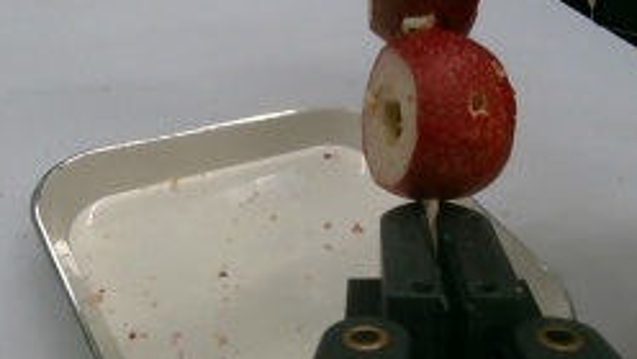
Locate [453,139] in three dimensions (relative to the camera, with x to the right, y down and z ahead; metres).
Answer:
(0.022, -0.006, 0.088)

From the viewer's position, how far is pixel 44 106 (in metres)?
0.26

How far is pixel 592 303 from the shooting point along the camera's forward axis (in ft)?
0.72

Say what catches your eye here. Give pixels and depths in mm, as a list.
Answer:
- shallow metal tray (104, 185): 214 mm

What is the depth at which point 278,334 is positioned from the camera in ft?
0.59

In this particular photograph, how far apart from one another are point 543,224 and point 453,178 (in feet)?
0.60

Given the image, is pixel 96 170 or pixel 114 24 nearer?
pixel 96 170

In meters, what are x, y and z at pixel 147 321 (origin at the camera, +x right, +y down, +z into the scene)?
(-0.053, 0.045, 0.177)

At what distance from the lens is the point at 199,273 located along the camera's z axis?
19.5cm

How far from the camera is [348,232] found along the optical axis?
0.731 ft

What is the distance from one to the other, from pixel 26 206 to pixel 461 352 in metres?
0.18

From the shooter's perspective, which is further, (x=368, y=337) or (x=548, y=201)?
(x=548, y=201)

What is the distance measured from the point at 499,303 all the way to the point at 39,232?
0.497 feet

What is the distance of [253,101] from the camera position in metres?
0.29

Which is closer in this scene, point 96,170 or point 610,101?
point 96,170

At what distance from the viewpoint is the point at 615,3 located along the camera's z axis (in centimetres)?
14.4

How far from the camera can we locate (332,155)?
0.26 m

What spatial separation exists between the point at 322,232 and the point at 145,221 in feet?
0.21
